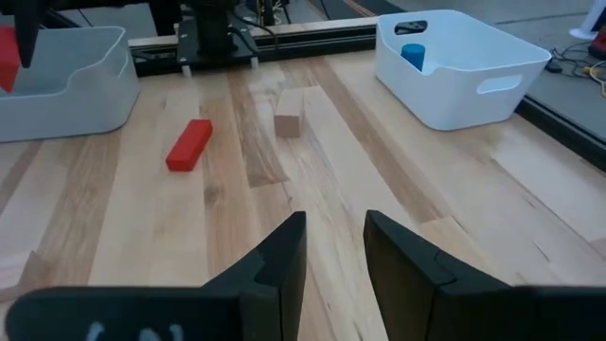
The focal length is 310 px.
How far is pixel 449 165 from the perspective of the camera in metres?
0.33

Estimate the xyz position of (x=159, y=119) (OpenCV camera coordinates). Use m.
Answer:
(-0.191, -0.068, 0.392)

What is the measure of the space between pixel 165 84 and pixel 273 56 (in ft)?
0.59

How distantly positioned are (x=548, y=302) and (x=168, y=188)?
1.025ft

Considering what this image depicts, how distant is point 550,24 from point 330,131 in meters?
4.02

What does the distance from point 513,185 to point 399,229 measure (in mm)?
283

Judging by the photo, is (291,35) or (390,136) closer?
(390,136)

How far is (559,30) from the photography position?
3020 millimetres

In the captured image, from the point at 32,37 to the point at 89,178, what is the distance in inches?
5.26

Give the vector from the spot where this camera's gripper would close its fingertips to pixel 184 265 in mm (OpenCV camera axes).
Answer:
(-108, 53, 130)

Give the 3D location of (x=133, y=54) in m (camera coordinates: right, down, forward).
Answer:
(-0.277, -0.187, 0.482)

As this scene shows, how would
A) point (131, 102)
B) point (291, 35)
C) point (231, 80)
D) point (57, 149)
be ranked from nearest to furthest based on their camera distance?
1. point (57, 149)
2. point (131, 102)
3. point (231, 80)
4. point (291, 35)

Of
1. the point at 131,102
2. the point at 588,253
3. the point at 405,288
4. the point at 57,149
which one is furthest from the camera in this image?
the point at 131,102

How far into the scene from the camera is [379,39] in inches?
17.58

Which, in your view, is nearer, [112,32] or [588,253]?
[588,253]

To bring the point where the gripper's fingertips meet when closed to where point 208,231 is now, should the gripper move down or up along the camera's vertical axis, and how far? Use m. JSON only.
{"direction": "down", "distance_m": 0.031}

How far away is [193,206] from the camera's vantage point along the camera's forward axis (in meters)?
0.28

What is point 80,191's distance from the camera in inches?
11.68

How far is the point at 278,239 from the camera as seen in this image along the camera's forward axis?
0.08 m

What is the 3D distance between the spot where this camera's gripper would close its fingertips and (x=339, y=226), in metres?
0.16

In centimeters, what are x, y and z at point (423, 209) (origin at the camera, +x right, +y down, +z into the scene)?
(10.5, 3.3, 28.3)

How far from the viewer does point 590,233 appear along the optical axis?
0.865 feet

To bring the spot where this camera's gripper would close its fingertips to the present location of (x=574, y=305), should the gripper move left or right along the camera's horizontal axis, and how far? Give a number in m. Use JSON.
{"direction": "right", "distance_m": 0.021}

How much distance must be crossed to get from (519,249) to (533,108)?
0.745 feet

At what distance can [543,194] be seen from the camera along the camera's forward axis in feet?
0.98

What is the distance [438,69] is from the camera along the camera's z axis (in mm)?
332

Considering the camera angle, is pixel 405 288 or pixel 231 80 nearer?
pixel 405 288
